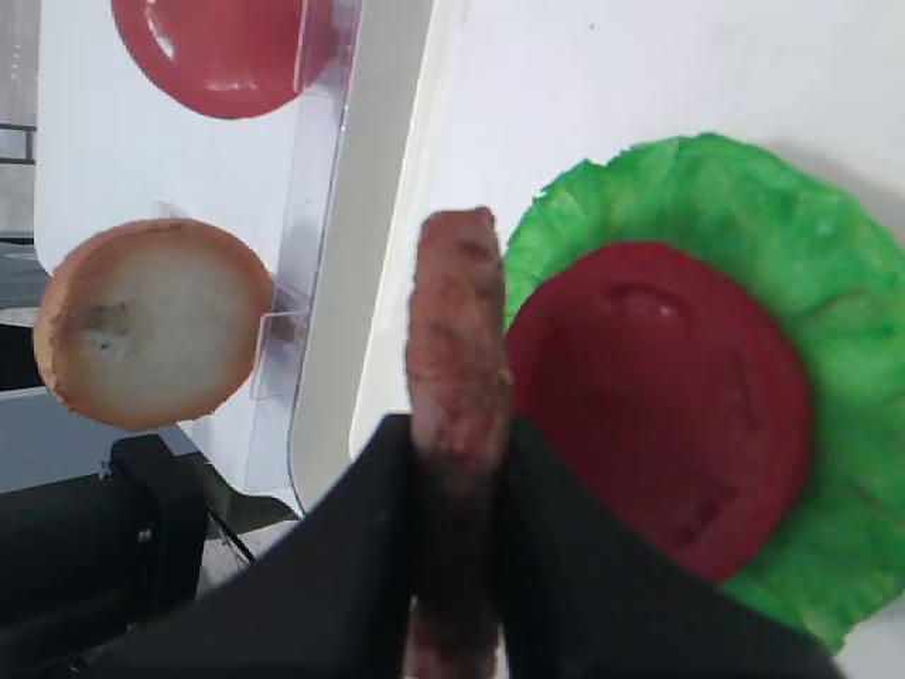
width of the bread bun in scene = 3.6in.
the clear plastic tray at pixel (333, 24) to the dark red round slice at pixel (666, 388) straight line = 7.6in.
